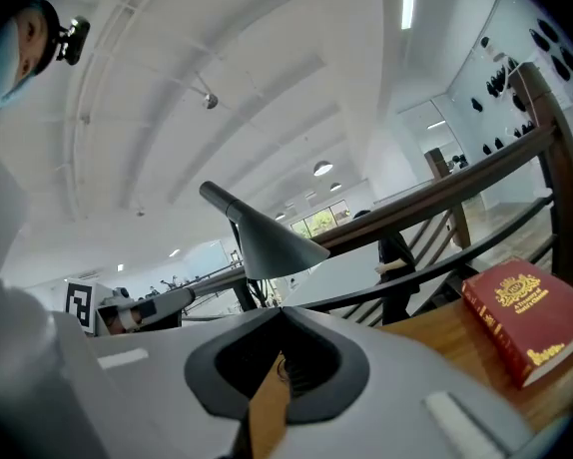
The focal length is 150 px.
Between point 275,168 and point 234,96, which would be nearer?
point 234,96

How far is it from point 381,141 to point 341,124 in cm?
186.9

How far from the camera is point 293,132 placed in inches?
151.76

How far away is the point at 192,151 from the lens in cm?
297.2

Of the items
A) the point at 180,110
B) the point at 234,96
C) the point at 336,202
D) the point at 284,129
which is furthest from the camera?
the point at 336,202

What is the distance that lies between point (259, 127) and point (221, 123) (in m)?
0.942

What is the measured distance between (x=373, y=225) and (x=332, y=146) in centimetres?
579.7

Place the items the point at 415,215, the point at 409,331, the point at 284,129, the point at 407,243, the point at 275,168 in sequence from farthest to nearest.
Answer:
the point at 275,168
the point at 284,129
the point at 407,243
the point at 415,215
the point at 409,331

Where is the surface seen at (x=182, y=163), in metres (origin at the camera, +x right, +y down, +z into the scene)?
(-2.579, -1.674, 3.134)

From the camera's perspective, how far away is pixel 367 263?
177.2 centimetres

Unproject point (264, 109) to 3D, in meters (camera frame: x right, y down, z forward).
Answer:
(-0.458, -2.566, 2.717)

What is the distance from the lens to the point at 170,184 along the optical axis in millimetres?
3525

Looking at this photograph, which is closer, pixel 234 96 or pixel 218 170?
pixel 234 96

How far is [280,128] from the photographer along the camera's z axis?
3.530 metres

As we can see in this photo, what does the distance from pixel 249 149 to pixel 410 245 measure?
13.812 feet

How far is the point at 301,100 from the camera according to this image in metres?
2.847

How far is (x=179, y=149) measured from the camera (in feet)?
8.852

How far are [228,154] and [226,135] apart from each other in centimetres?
68.5

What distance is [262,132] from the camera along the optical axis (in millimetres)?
3204

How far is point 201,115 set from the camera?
7.309 feet

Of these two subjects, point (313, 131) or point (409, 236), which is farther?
point (313, 131)

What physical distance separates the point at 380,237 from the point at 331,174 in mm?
7264

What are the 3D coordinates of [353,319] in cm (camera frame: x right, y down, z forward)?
(91.9, 121.4, 176.4)
